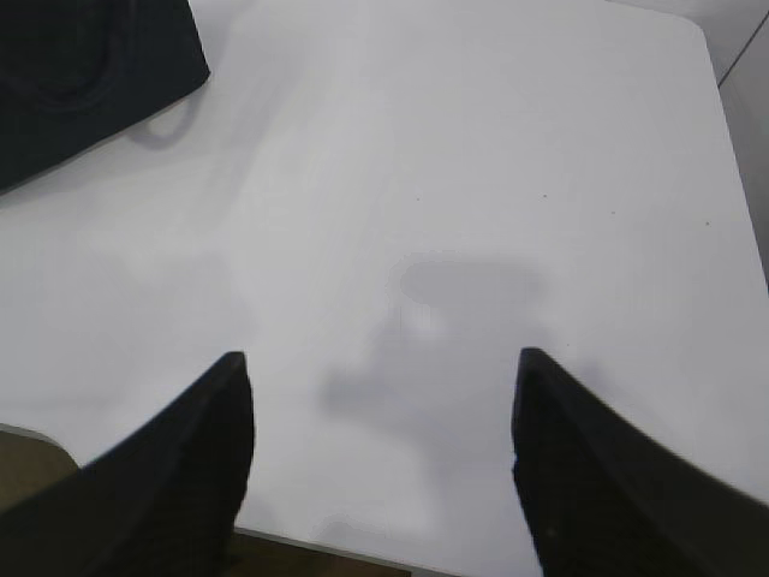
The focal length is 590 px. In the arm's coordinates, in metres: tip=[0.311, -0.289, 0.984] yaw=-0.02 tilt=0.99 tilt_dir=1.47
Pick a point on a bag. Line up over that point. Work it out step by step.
Bag: at (90, 66)
Spot straight below the gripper: (319, 543)
Offset right in the picture ~ -0.154 m
Offset up in the picture ~ 0.254 m
Picture right, in the arm's axes = (cos(yaw), sin(yaw)) = (cos(-0.02), sin(-0.02)) = (1.000, -0.020)
Picture up, in the arm's axes = (-sin(yaw), cos(yaw)) = (0.020, 1.000)
Move = offset right * picture right + offset up * picture up = -0.154 * (1.000, -0.020) + 0.254 * (0.020, 1.000) = (-0.149, 0.257) m
Goal = tip + move = (0.311, -0.289) + (-0.149, 0.257) = (0.162, -0.032) m
Distance to move = sqrt((-0.149)**2 + 0.257**2) = 0.297 m
Lined up before moving (within 0.02 m)? 0.297 >= 0.02, so no
